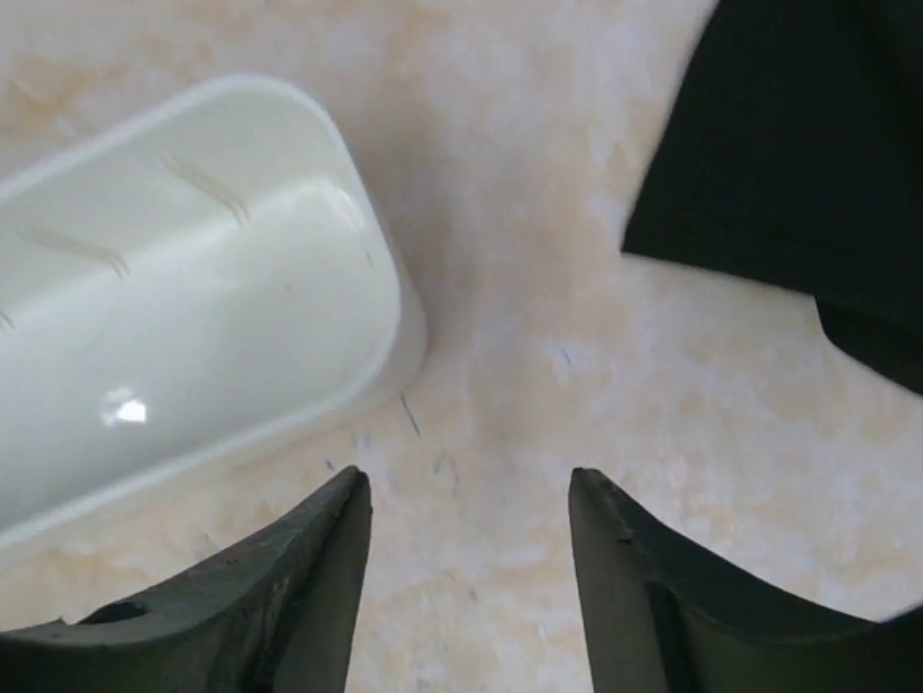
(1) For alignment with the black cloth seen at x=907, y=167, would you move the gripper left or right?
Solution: Right, I think.
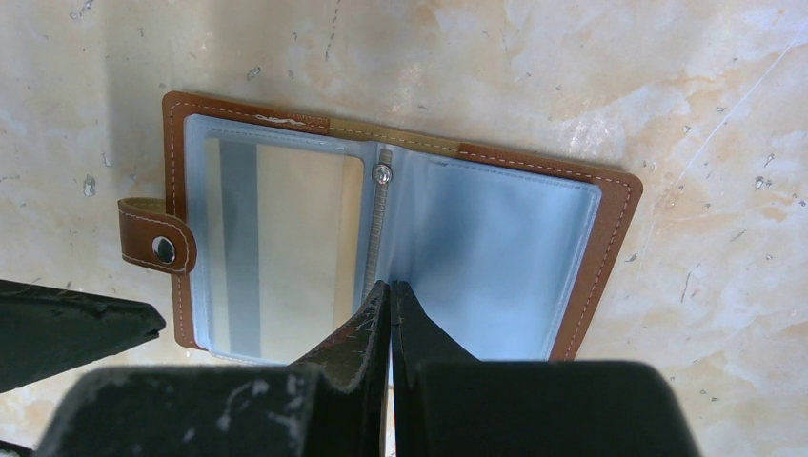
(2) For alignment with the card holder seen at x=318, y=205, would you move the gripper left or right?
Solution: Left, I think.
